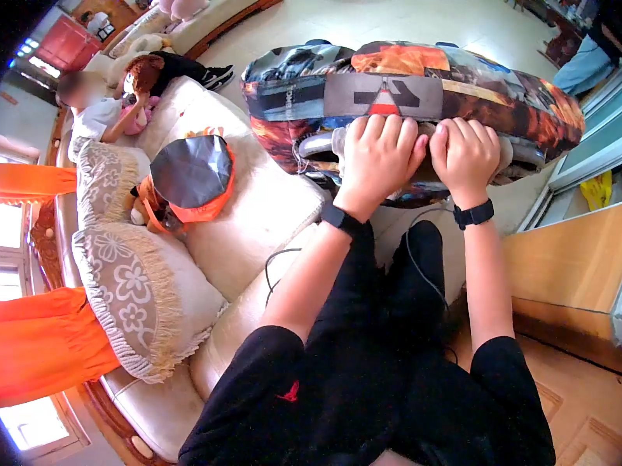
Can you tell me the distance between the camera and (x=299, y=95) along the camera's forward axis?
27.0 centimetres

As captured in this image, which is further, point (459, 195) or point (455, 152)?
point (459, 195)

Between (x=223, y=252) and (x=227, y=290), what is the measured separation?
0.140 m

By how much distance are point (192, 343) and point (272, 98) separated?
2.351 ft

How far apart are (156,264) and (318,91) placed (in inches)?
28.93

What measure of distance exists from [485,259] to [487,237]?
2.8 centimetres

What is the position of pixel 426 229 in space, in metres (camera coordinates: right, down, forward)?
(0.334, -0.015, 0.635)

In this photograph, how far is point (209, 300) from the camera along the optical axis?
2.638 ft

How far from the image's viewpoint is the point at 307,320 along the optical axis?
314mm

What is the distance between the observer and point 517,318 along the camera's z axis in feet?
1.442

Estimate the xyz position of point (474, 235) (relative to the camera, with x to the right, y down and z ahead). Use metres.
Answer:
(0.220, 0.000, 0.269)

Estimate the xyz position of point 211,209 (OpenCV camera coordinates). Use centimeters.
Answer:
(-35.4, -8.9, 80.4)

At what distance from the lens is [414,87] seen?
0.234m

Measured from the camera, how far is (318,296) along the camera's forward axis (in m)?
0.312

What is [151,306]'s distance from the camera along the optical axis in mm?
563

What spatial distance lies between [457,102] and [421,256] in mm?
404

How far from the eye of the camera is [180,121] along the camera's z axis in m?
1.018

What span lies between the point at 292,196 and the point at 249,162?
8.59 inches

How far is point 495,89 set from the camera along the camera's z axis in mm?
205
